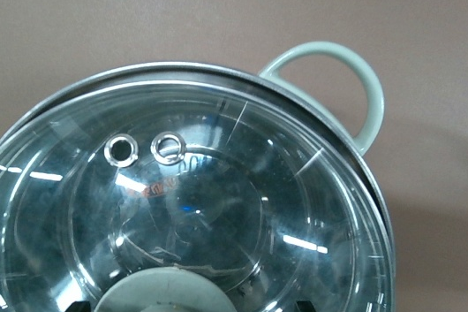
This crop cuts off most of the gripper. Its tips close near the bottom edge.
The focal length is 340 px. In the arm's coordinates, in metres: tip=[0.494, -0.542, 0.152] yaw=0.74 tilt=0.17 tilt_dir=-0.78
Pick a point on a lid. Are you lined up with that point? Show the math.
Lid: at (168, 254)
Going straight down, the gripper lands at: (193, 308)
Gap right in the picture ~ -0.015 m
Gap up in the picture ~ 0.013 m
Picture right, in the arm's axes = (cos(yaw), sin(yaw)) = (cos(0.74), sin(0.74)) = (0.738, 0.674)
Picture up, in the arm's axes = (-sin(yaw), cos(yaw)) = (-0.674, 0.738)
Move = gap right * picture right + gap up * picture up = -0.015 * (0.738, 0.674) + 0.013 * (-0.674, 0.738) = (-0.020, -0.001) m
Target = tip + move = (0.494, -0.542) + (-0.020, -0.001) = (0.474, -0.543) m
Distance to move = sqrt((-0.020)**2 + (-0.001)**2) = 0.02002 m
Lined up (within 0.02 m)? 0.02002 >= 0.02, so no
